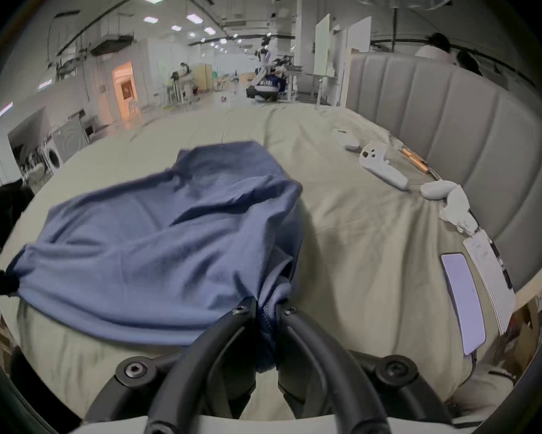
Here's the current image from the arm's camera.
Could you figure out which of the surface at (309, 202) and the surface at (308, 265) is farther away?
surface at (309, 202)

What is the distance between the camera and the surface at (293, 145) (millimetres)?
387

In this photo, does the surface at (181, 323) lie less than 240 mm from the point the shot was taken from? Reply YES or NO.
YES

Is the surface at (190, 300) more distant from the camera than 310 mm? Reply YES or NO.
NO

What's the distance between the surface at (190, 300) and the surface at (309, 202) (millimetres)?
196

